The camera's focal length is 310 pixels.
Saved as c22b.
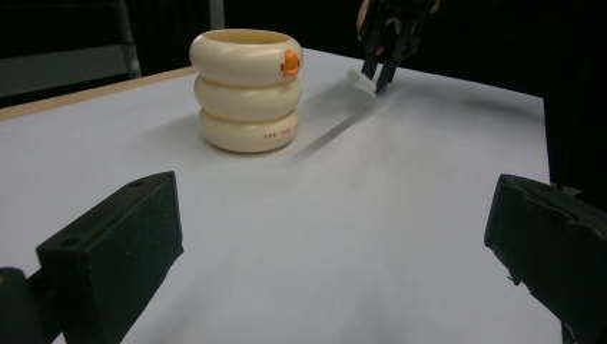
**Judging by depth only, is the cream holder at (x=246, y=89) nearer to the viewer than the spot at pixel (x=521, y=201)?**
no

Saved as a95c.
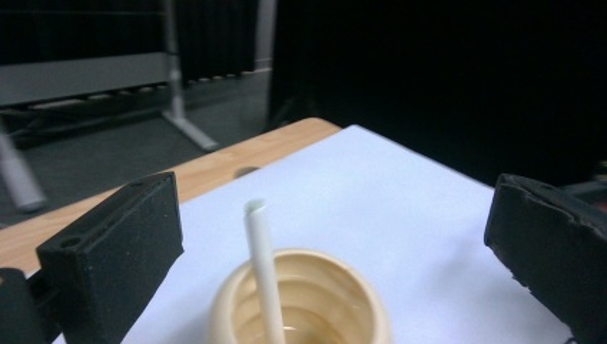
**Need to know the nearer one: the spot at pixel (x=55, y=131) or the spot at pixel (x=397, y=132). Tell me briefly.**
the spot at pixel (x=397, y=132)

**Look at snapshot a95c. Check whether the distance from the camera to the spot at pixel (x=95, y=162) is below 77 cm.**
no

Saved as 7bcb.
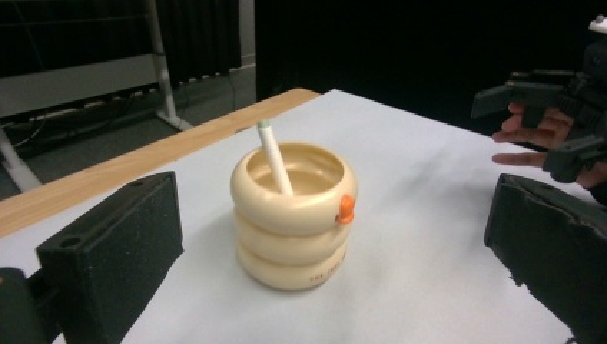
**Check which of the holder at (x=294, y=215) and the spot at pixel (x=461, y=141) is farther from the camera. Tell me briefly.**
The spot at pixel (x=461, y=141), by depth.

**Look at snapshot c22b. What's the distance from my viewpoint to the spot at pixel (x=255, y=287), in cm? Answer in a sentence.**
The spot at pixel (x=255, y=287) sits about 17.9 cm away.

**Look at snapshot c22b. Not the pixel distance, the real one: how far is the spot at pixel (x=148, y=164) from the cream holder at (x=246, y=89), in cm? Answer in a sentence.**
That's roughly 11.1 cm.

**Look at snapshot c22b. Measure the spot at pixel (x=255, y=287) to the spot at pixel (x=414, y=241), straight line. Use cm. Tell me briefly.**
About 11.4 cm apart.

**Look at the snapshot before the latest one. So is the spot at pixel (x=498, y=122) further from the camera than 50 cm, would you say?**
yes

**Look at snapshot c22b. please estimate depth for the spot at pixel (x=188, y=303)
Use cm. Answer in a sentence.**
It's 16.8 cm away.

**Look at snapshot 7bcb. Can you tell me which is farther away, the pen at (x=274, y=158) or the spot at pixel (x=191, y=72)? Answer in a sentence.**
The spot at pixel (x=191, y=72), it's more distant.

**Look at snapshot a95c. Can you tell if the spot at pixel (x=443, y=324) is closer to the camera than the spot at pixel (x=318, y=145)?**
yes

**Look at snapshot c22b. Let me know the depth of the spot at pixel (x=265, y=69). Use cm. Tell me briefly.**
Somewhere near 25.7 cm.

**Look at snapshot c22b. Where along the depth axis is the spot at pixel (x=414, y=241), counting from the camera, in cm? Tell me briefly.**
Somewhere near 21.9 cm.

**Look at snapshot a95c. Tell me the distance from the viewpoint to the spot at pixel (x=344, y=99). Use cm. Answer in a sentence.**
The camera is 135.5 cm from the spot at pixel (x=344, y=99).

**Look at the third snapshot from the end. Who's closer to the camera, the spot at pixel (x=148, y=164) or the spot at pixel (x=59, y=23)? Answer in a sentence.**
It looks like the spot at pixel (x=148, y=164) is nearer.

